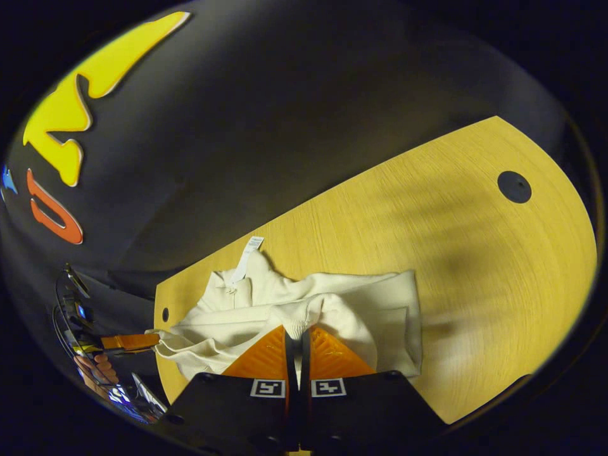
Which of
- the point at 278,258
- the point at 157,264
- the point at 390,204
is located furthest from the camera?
the point at 157,264

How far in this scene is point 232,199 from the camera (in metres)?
0.319

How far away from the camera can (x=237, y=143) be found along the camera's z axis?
225 millimetres

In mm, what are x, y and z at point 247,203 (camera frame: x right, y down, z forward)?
(-96, -48, 336)

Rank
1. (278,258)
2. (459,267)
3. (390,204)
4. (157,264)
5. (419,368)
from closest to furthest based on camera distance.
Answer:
(419,368), (459,267), (390,204), (278,258), (157,264)

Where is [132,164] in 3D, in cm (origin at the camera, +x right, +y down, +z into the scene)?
(-24.9, -10.8, 20.0)

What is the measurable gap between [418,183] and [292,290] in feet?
0.819

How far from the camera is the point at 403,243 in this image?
0.231 metres

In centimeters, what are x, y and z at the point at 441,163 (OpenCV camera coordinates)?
(21.1, -11.2, 24.3)

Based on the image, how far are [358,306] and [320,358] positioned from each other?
5.00 inches

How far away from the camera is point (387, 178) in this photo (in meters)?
0.289

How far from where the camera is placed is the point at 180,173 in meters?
0.243

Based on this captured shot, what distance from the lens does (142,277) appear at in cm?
54.0

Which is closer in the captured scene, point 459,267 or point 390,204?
point 459,267

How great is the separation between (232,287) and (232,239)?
0.136 meters

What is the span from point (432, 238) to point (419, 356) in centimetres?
15.6

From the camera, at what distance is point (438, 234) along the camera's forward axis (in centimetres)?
20.8

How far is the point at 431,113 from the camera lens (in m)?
0.208

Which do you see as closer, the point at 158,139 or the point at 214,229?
the point at 158,139

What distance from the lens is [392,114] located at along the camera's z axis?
213 mm

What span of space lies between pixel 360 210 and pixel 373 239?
5.7 centimetres

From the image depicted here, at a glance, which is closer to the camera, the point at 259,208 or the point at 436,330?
the point at 436,330

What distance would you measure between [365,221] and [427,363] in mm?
228
